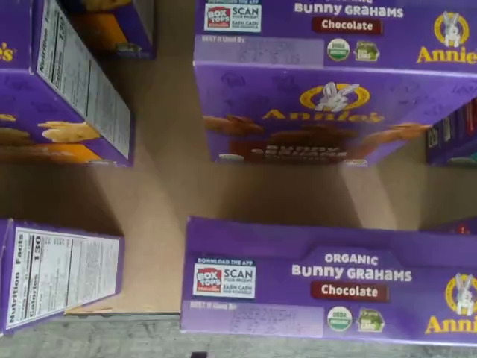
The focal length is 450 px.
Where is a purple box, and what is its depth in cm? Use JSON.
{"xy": [264, 280], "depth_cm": 18.0}
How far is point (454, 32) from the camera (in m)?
0.20
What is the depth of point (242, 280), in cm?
18.0
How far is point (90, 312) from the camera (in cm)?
37.4
